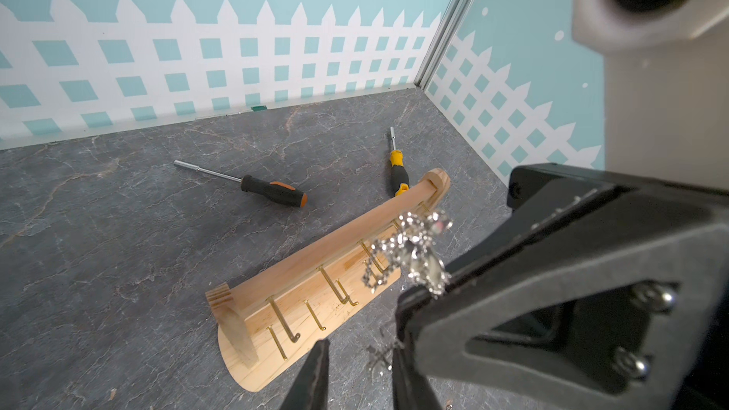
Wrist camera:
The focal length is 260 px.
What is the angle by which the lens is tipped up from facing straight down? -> 39 degrees
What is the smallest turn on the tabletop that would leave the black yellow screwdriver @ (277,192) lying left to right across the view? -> 10 degrees
